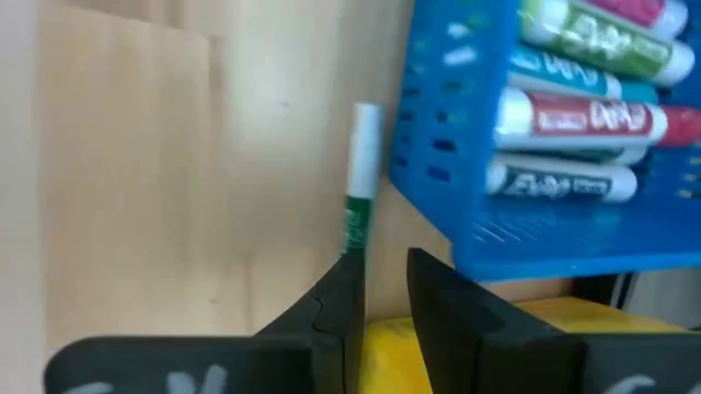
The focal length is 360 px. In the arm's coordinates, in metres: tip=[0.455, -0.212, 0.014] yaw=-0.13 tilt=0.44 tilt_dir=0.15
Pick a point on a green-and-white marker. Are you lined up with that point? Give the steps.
Green-and-white marker: at (357, 180)
Where the gripper would land: (363, 242)
Error right in the image ≈ -0.003 m
Error up in the image ≈ 0.022 m
Image right, in the arm's axes = (cos(yaw), sin(yaw)) = (cos(-0.13), sin(-0.13)) = (0.992, -0.130)
Image up, in the arm's axes = (-sin(yaw), cos(yaw)) = (0.130, 0.992)
Move = error right × image right + error up × image up = -0.003 × (0.992, -0.130) + 0.022 × (0.130, 0.992) = (0.000, 0.022) m
Target = tip + move = (0.455, -0.212) + (0.000, 0.022) = (0.455, -0.190) m
Length of the move = √(0.000² + 0.022²) = 0.022 m
Lined up (within 0.02 m)? 0.022 ≥ 0.02, so no
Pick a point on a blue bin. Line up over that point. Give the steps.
Blue bin: at (548, 164)
Where the gripper would land: (363, 242)
Error right in the image ≈ 0.071 m
Error up in the image ≈ 0.024 m
Image right, in the arm's axes = (cos(yaw), sin(yaw)) = (cos(-0.13), sin(-0.13)) = (0.992, -0.130)
Image up, in the arm's axes = (-sin(yaw), cos(yaw)) = (0.130, 0.992)
Move = error right × image right + error up × image up = 0.071 × (0.992, -0.130) + 0.024 × (0.130, 0.992) = (0.074, 0.015) m
Target = tip + move = (0.455, -0.212) + (0.074, 0.015) = (0.529, -0.197) m
Length of the move = √(0.074² + 0.015²) = 0.076 m
Already lined up (within 0.02 m)? 0.076 ≥ 0.02, so no
